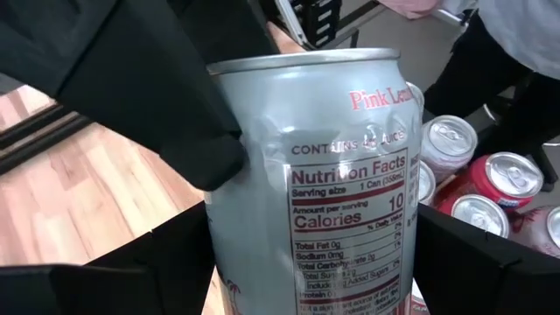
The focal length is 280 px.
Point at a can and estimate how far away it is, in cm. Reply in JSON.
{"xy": [450, 139], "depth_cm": 33.0}
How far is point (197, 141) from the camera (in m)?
0.066
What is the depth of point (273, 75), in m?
0.071
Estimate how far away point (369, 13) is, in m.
1.978
